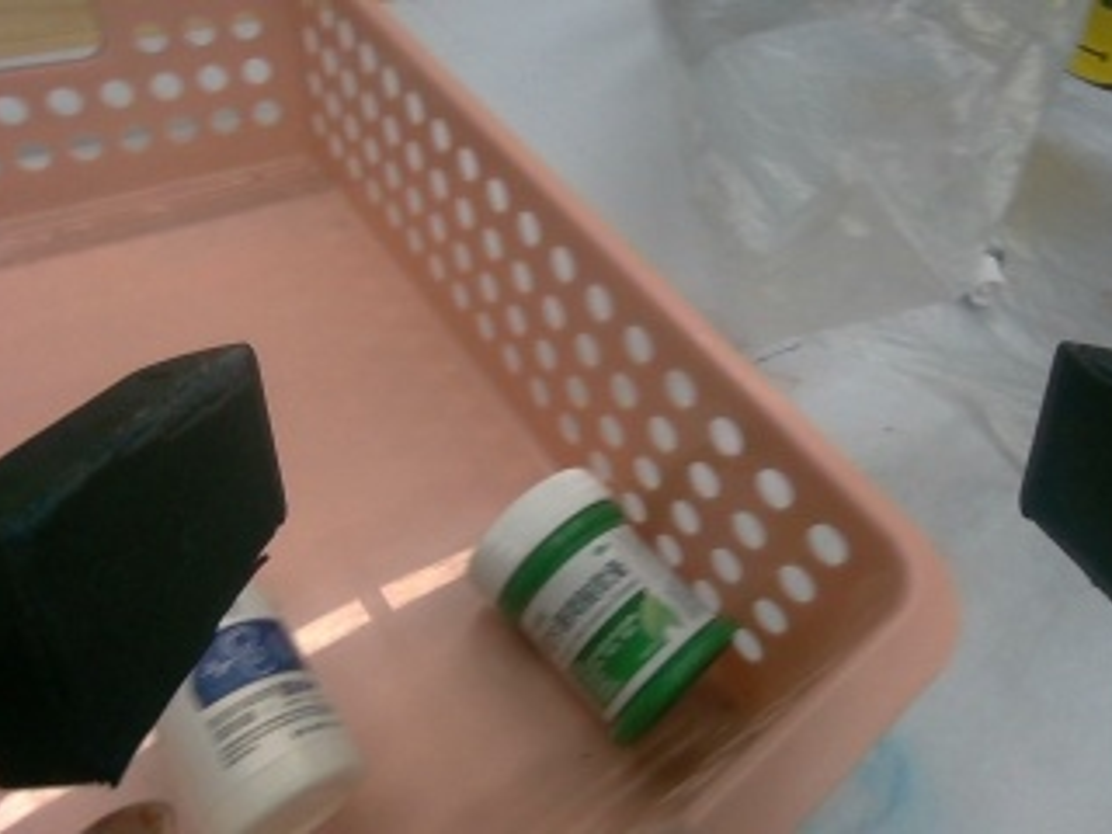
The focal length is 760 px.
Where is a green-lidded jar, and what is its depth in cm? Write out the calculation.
Position in the image: (602, 599)
Opposite edges: (512, 508), (686, 692)
Apparent size = √((686 − 512)² + (692 − 508)²) = 253 px
True size ≈ 5.5 cm
Distance = focal length × true size / apparent size = 760 × 5.5 / 253 = 16.5 cm
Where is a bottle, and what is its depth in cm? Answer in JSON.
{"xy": [251, 714], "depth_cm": 14.3}
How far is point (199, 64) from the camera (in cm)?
25.2
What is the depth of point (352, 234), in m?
0.273
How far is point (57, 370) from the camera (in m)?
0.221
